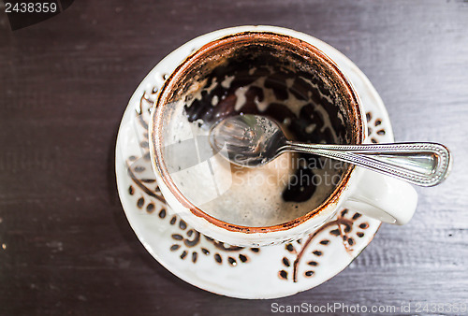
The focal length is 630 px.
### Could you estimate how far the cup rim located at (158, 135) is from the camera (meters)? Round it. Just the number.
0.27

### Could you estimate how far the surface at (199, 122) is from the camera (meters)? Round it. Just the number.
0.32

### Could you estimate how far the white ceramic cup located at (345, 192) is from the camera (meters)? Round it. Just the number.
0.27

### Could you estimate how far the white saucer located at (216, 254) is from the camera (meters)? Round it. Just the number.
0.31

